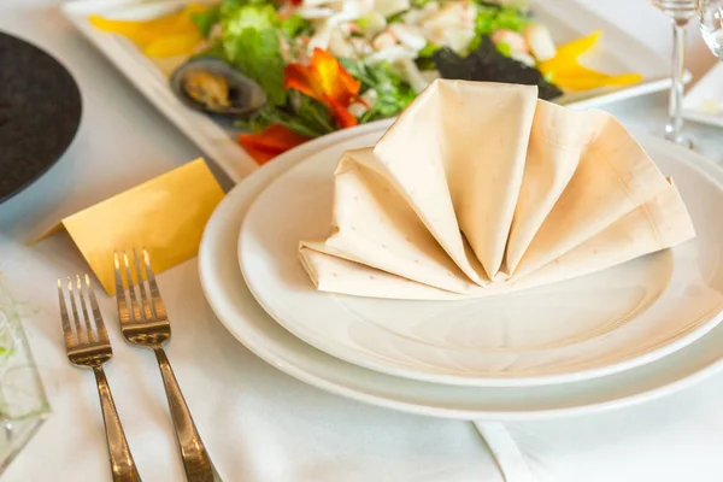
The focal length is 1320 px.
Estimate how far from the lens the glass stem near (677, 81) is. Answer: 84.2 centimetres
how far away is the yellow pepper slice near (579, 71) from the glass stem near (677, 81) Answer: 11.8 centimetres
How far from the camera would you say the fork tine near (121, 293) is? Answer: 74.3 centimetres
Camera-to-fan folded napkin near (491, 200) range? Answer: 69.4 centimetres
